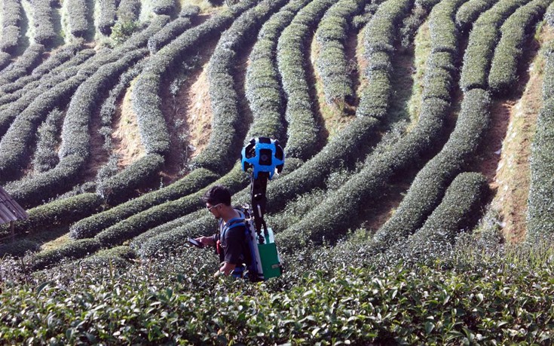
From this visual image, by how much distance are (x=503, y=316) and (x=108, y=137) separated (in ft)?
62.3

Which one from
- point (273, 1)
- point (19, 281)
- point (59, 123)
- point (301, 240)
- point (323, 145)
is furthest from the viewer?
point (273, 1)

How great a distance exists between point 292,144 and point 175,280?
12.6 metres

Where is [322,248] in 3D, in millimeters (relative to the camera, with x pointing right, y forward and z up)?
(875, 11469, -1434)

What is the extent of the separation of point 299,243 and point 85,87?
596 inches

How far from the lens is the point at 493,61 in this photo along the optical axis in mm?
20078

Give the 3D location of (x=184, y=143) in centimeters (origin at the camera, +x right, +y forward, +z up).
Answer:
(-332, 2156, 105)

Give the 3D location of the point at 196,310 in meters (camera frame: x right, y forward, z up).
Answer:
(-0.68, 5.06, -1.15)

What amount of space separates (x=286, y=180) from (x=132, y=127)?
860cm

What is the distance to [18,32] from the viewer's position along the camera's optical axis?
3519cm

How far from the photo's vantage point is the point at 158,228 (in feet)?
50.9

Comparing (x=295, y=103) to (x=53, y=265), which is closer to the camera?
(x=53, y=265)

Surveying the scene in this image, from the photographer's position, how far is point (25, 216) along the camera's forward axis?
49.4ft

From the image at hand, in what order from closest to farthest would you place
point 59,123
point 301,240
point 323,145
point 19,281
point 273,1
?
point 19,281, point 301,240, point 323,145, point 59,123, point 273,1

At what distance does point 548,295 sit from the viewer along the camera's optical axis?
5871mm

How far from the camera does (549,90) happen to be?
56.1 ft

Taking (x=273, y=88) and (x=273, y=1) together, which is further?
(x=273, y=1)

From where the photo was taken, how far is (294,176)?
1659 cm

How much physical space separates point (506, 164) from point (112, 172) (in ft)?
39.9

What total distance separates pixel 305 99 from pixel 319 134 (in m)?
1.96

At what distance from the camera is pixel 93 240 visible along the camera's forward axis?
51.1ft

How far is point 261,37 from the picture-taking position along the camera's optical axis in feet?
87.7
